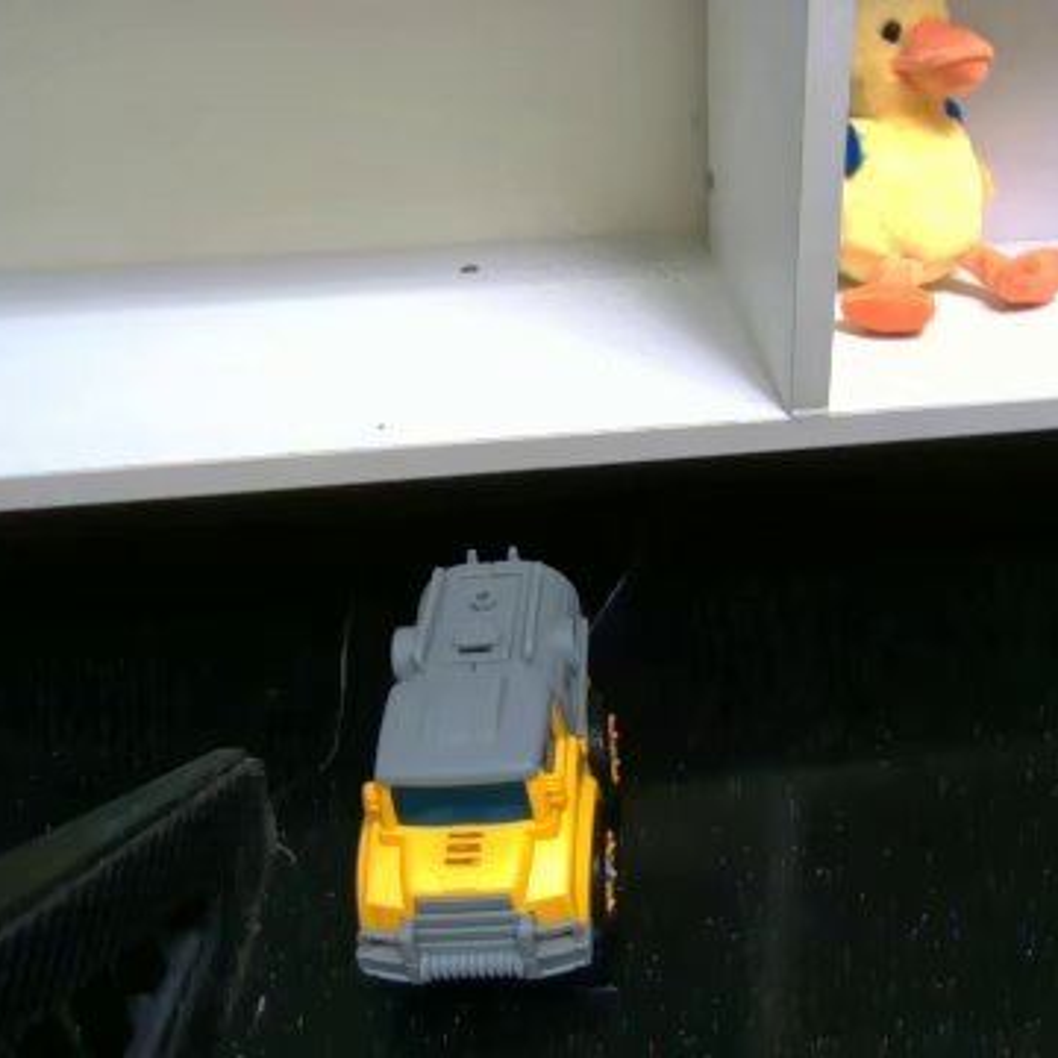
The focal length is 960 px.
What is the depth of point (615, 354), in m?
0.342
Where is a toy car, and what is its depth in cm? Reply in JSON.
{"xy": [489, 797], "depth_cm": 22.2}
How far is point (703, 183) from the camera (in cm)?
45.0
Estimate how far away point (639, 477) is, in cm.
45.5
